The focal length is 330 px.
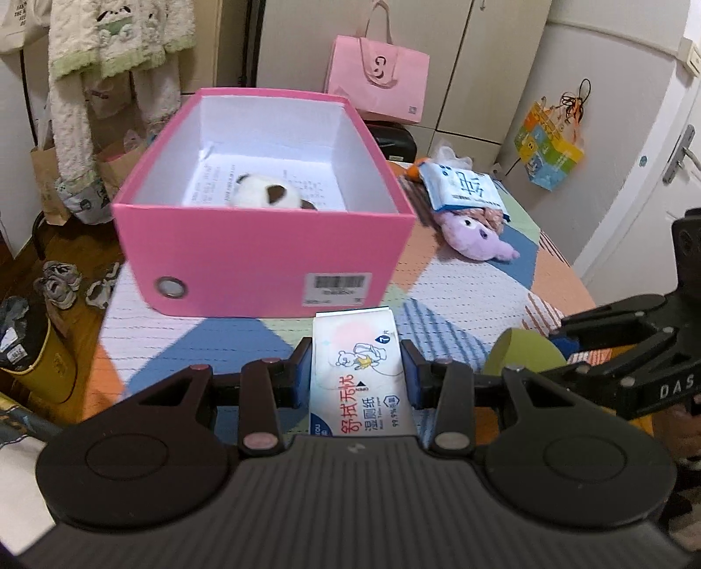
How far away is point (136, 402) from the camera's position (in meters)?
0.07

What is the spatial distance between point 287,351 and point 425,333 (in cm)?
12.2

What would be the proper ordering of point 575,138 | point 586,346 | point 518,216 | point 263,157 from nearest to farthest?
point 586,346, point 263,157, point 518,216, point 575,138

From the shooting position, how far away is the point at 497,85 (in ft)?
3.47

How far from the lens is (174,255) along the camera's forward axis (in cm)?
19.6

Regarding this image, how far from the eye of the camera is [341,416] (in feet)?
0.38

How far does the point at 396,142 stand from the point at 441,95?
338mm

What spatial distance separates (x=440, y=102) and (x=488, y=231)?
95.3 cm

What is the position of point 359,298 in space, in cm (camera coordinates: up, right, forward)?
(-2.3, 0.4, 26.5)

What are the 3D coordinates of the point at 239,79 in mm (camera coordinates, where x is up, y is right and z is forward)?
(789, -474, 1132)

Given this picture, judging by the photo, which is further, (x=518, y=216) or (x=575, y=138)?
(x=575, y=138)

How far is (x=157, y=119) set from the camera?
944mm

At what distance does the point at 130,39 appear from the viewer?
53.9 centimetres

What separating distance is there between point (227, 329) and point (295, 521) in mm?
227

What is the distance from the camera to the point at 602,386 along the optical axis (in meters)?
0.11

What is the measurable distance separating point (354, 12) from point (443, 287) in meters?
0.98

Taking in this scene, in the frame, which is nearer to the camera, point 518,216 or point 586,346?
point 586,346

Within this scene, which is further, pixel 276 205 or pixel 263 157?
pixel 263 157

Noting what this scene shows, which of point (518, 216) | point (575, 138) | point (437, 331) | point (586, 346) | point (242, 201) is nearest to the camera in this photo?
point (586, 346)

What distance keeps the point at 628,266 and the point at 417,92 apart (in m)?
0.97

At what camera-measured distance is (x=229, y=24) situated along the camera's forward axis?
89.0cm

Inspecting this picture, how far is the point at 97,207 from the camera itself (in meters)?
0.91

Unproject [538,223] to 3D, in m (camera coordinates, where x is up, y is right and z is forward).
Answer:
(0.173, 0.680, 1.067)
